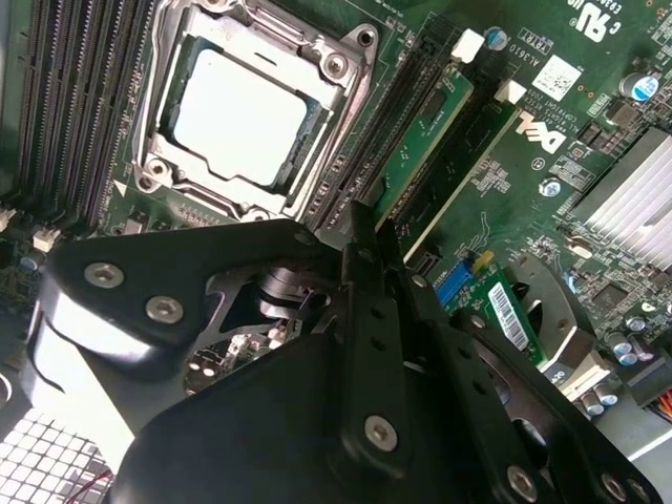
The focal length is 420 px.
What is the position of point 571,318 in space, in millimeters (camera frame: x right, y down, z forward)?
(72, 21, 125)

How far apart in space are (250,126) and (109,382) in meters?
0.113

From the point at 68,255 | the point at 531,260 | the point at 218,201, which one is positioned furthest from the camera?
the point at 218,201

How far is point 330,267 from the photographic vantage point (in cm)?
12.4

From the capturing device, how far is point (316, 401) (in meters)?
0.074

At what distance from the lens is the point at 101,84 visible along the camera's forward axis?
0.525 ft

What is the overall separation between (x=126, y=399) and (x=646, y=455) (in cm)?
24.1

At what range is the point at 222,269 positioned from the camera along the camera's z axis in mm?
92

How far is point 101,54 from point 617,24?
0.183m

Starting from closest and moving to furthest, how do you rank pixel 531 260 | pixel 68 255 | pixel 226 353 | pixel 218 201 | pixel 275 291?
pixel 68 255, pixel 275 291, pixel 531 260, pixel 218 201, pixel 226 353

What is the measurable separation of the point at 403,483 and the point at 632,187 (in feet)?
0.482

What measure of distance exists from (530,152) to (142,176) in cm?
16.1

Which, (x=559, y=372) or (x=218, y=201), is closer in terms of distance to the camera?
(x=559, y=372)

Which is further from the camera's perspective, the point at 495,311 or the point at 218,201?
the point at 218,201

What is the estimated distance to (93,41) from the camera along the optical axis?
5.97 inches

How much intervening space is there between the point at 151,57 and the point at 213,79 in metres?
0.026

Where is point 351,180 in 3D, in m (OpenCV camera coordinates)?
(0.007, -0.028, 0.172)

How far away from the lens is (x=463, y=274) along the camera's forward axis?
0.183 metres

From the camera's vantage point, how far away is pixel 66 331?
7.1cm

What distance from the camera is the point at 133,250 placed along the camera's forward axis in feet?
0.274

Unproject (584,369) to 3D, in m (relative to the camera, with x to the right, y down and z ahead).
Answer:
(0.121, 0.058, 0.199)

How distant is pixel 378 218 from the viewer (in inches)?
6.16

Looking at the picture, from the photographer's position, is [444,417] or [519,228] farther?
[519,228]
